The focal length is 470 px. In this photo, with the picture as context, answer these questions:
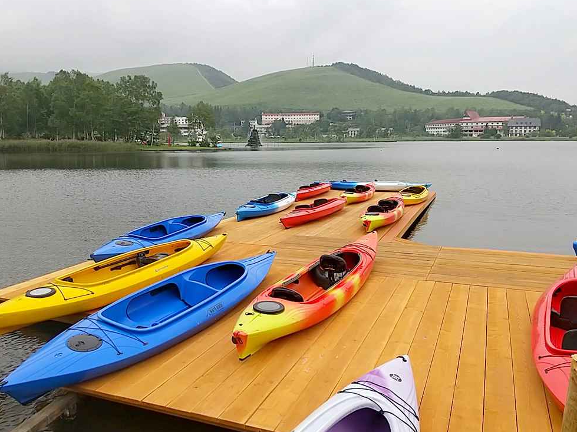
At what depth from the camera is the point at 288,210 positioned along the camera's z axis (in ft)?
50.4

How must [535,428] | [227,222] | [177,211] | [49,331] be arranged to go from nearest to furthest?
[535,428]
[49,331]
[227,222]
[177,211]

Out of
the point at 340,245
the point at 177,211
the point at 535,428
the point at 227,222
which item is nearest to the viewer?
the point at 535,428

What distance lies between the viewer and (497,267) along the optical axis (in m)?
8.61

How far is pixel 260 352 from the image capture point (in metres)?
5.54

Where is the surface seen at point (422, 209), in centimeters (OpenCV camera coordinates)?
(480, -23, 1707)

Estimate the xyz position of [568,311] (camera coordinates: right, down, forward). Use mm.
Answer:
(3347, 1151, 5722)

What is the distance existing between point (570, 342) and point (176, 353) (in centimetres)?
429

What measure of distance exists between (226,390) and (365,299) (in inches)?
118

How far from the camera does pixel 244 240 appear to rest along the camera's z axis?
11169 millimetres

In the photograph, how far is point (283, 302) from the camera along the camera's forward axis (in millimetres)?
5849

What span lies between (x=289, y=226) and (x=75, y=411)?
26.6 feet

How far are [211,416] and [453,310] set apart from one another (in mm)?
3879

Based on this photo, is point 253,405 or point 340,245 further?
point 340,245

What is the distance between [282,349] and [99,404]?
7.10 ft

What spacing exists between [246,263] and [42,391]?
12.2 ft

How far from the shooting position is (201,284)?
668cm

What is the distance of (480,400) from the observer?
14.9ft

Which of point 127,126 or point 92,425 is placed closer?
point 92,425

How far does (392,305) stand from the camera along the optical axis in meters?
6.85

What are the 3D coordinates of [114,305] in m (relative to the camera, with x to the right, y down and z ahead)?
(-2.19, 1.13, 5.81)

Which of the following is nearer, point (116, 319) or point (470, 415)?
point (470, 415)

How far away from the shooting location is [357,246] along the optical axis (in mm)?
8414
